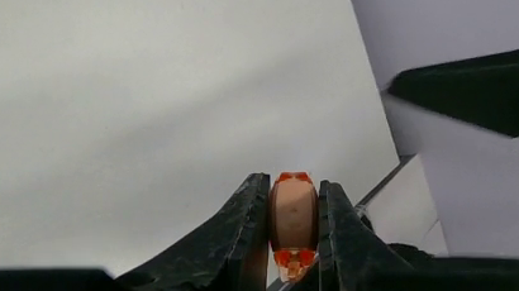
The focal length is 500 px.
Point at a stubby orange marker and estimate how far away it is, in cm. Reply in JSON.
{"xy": [294, 198], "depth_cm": 13.4}
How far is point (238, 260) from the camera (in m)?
0.084
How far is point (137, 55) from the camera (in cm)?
47.4
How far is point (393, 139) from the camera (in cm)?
86.6
